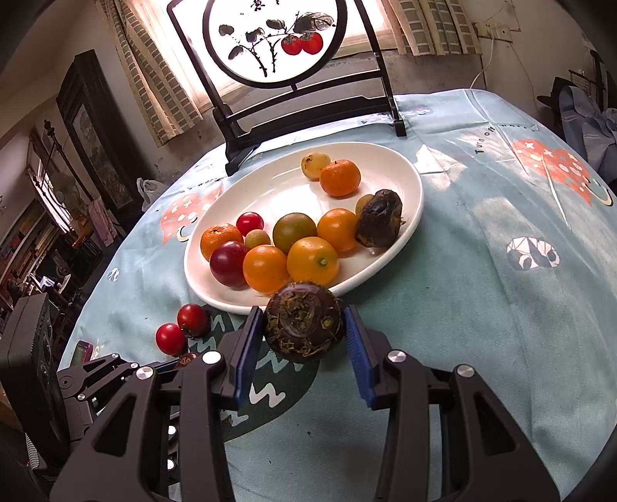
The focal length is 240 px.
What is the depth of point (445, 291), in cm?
14.5
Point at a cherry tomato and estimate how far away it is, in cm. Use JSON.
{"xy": [170, 337], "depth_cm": 18.4}
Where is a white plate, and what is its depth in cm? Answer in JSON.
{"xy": [275, 190], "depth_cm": 31.7}
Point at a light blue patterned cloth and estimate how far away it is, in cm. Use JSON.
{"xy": [504, 277], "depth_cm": 12.1}
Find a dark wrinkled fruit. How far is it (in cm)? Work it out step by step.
Location: (303, 314)
Opposite edges: (266, 323), (342, 322)
Size in pixels = √((342 - 266)² + (323 - 322)²) = 76 px
Physical size ≈ 3.8 cm
Depth = focal length × physical size / size in pixels = 240 × 3.8 / 76 = 12.0 cm
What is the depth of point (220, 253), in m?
0.19
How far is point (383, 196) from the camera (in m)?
0.15
